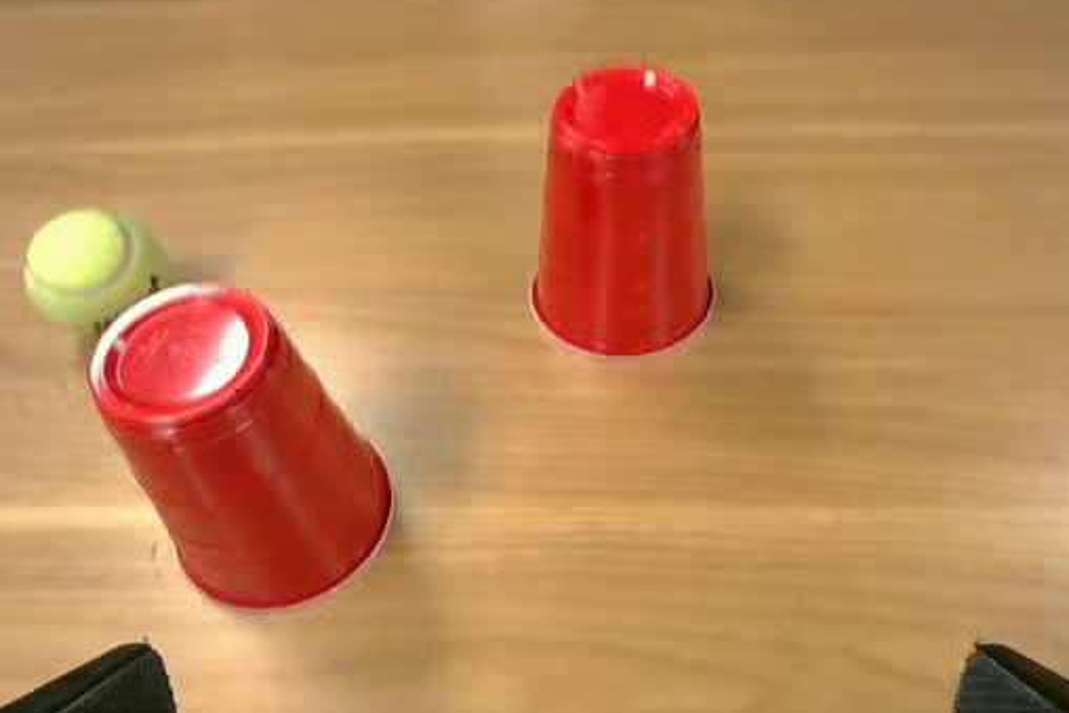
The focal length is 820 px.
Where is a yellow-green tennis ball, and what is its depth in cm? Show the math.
Position in the image: (93, 263)
Opposite edges: (34, 306), (143, 227)
Size in the image = √((143 − 34)² + (306 − 227)²) = 135 px
True size ≈ 6.4 cm
Distance from the camera = focal length × true size ÷ size in the image = 820 × 6.4 ÷ 135 = 38.9 cm
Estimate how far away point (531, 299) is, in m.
0.437
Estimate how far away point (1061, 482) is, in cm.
35.8
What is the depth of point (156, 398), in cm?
26.2
